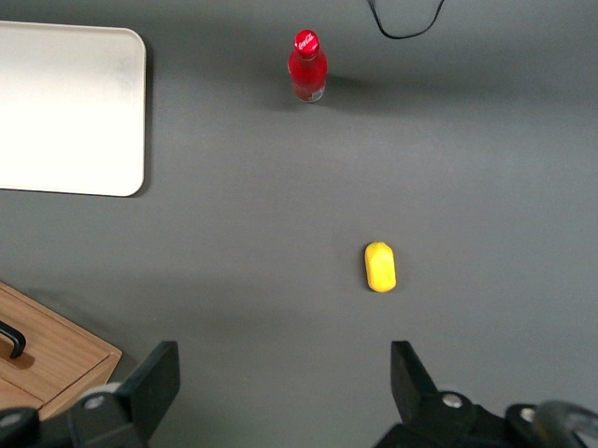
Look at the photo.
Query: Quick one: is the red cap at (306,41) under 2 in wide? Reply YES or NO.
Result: YES
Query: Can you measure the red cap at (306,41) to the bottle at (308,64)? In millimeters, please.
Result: 34
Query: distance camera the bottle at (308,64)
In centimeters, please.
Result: 42.5
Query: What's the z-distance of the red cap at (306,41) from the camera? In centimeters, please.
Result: 39.3
